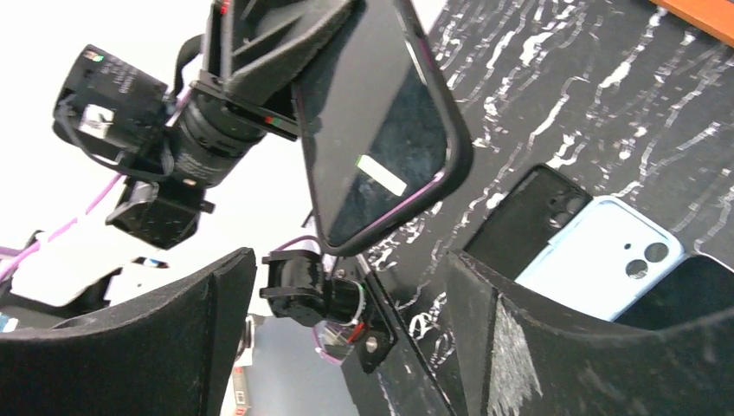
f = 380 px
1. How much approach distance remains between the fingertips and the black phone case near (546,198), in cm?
15.6 cm
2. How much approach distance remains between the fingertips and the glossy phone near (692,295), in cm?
3.0 cm
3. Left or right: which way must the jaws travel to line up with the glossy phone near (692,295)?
right
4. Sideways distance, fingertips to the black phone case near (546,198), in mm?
182 mm to the right
